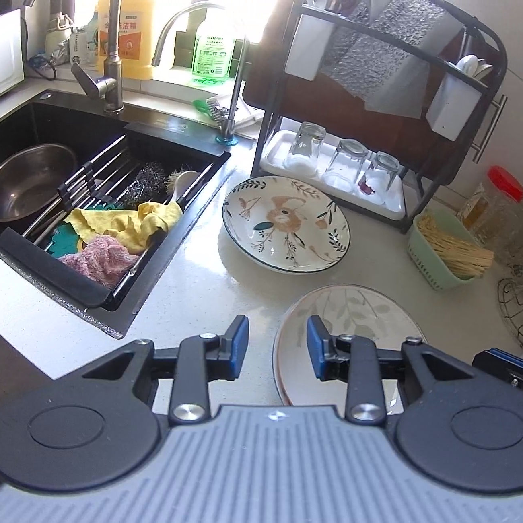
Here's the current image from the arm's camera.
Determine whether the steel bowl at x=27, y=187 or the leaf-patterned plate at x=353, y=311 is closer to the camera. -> leaf-patterned plate
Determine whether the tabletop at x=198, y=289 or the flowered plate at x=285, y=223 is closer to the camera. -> tabletop
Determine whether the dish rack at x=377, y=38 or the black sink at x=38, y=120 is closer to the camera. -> dish rack
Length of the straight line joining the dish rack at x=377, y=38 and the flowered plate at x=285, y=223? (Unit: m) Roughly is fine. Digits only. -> 0.29
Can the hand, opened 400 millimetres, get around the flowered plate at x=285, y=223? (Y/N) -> Y.
